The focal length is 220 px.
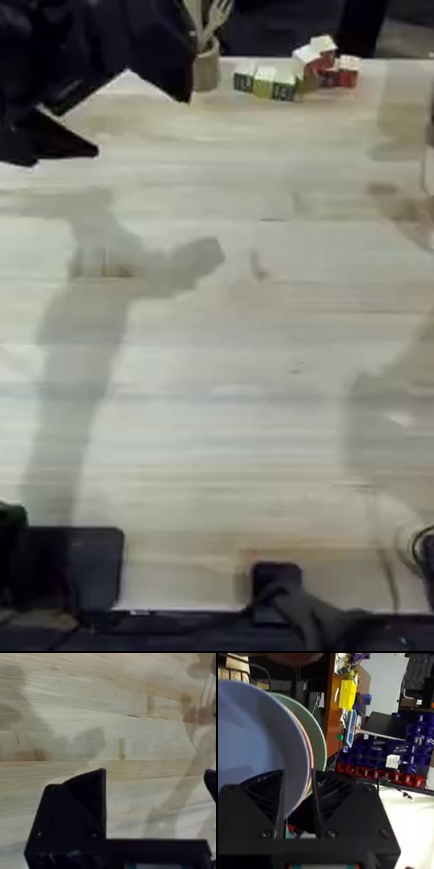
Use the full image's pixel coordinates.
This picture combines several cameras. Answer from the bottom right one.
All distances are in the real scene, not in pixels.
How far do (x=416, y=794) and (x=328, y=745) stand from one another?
1.436 m

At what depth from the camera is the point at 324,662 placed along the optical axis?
4.343ft

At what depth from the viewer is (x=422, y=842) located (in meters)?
2.542

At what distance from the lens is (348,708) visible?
155.4 centimetres

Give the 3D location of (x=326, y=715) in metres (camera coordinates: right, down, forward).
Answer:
(-0.001, -0.278, 1.352)

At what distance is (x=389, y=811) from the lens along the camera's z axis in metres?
2.544

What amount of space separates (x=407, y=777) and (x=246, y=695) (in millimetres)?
4442

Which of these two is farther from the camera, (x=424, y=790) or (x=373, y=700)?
(x=373, y=700)

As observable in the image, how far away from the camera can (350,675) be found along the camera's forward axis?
145.2cm

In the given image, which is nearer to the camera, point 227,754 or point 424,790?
point 227,754

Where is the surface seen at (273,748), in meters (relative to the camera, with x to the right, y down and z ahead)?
(-0.061, -0.015, 0.251)

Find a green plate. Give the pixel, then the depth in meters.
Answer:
(313,729), 0.301 meters

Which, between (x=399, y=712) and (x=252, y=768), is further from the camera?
(x=399, y=712)

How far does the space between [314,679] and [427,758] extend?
3318 mm

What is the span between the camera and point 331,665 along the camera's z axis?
4.091 feet

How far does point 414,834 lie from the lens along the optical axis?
2540 millimetres

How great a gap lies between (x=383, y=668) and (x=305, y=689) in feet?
4.519

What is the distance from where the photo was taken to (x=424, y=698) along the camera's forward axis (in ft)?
12.486
